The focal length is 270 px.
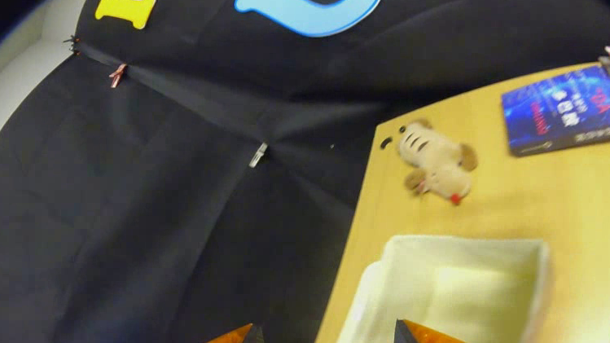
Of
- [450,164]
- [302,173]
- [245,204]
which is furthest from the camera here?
[302,173]

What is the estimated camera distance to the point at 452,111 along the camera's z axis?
0.620m

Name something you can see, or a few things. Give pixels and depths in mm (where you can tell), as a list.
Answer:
- open cream fabric storage box (452, 300): 331 mm
- light wooden table (582, 193)

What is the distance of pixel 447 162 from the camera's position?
457 mm

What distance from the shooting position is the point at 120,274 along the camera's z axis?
0.687m

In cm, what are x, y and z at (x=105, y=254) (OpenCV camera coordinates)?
(-69.3, 27.4, 68.3)

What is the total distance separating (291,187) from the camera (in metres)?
1.074

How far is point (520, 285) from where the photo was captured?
0.830 feet

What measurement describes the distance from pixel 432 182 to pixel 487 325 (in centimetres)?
31.2

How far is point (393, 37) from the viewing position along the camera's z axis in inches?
22.99

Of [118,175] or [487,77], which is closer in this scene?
[487,77]

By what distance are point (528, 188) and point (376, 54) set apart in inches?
21.22

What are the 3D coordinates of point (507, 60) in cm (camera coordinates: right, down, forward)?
(49.3, -36.5, 48.0)

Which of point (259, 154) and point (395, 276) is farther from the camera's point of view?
point (259, 154)

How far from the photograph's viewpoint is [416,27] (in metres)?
0.528

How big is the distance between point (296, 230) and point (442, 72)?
81.6 centimetres

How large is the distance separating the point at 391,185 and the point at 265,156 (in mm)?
558

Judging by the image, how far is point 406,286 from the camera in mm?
322
